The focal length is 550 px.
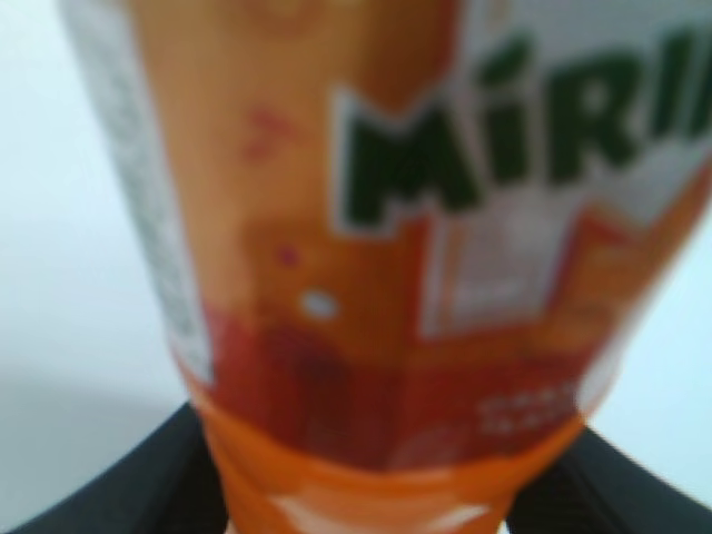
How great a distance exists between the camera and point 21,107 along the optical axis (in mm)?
286

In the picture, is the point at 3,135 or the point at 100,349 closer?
the point at 100,349

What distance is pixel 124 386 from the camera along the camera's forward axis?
0.169 meters

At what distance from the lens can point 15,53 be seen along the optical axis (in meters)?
0.327

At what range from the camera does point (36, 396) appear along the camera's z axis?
0.166 meters

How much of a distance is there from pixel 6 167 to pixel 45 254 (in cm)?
6.9

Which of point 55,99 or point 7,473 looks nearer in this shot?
point 7,473

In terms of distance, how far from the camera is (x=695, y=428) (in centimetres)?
16.3

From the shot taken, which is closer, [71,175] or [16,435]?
[16,435]

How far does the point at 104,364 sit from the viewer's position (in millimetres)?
175

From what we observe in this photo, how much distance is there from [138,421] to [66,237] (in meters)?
0.093

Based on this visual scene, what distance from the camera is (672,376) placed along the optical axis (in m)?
0.174

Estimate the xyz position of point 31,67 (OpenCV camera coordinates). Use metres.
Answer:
(-0.186, -0.104, 0.316)

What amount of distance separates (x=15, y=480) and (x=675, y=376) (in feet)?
0.640

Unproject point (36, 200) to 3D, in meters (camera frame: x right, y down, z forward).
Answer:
(-0.134, -0.020, 0.232)

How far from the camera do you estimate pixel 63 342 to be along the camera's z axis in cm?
18.1

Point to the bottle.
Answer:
(389,257)

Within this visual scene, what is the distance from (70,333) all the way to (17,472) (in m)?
0.047
